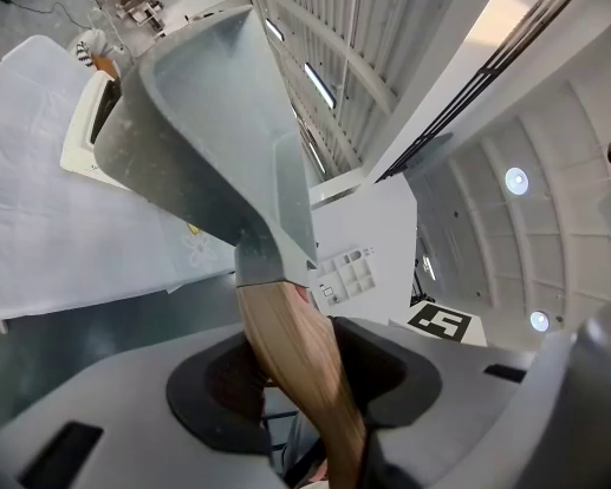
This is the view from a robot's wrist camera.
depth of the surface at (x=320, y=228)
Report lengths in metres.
Approx. 3.869 metres

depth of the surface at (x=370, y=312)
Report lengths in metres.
Approx. 3.856 metres

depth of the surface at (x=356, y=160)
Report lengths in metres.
Approx. 3.430 metres

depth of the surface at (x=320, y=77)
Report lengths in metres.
Approx. 2.815 metres

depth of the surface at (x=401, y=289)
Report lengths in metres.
Approx. 3.869 metres

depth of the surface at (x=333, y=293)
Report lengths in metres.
Approx. 3.835 metres

